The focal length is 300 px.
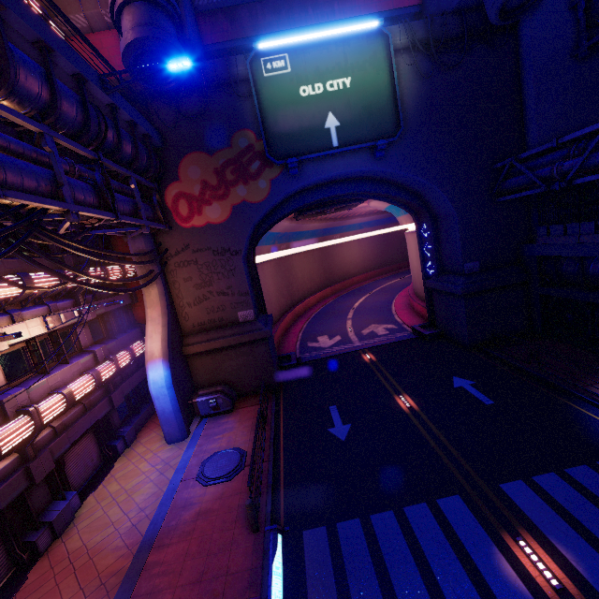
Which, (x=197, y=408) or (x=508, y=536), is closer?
(x=508, y=536)

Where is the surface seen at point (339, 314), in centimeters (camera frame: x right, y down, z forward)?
(459, 178, 3456)

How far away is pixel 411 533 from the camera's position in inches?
334

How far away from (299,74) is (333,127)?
3.16 meters

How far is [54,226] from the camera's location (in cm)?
1077

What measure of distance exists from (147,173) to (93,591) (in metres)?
16.0

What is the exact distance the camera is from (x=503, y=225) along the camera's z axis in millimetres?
18406

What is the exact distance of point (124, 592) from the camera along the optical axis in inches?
327

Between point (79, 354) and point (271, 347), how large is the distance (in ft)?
33.3

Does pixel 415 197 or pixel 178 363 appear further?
pixel 415 197

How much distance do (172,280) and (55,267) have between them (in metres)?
5.50

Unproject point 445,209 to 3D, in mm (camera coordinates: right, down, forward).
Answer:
(9157, -5683, 18844)

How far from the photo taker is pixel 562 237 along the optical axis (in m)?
15.8

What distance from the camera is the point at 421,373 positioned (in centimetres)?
1728

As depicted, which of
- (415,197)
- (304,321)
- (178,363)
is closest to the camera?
(178,363)

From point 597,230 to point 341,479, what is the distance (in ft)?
53.2

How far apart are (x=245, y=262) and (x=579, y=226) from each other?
17816mm

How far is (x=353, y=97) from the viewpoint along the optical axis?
16141mm

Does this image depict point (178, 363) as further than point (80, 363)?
Yes

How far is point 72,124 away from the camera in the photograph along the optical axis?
956cm

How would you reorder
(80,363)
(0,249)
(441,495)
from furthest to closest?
(80,363) > (0,249) > (441,495)

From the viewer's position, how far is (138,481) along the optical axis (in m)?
12.8

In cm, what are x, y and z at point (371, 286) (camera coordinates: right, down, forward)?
(1148, -203, 4800)
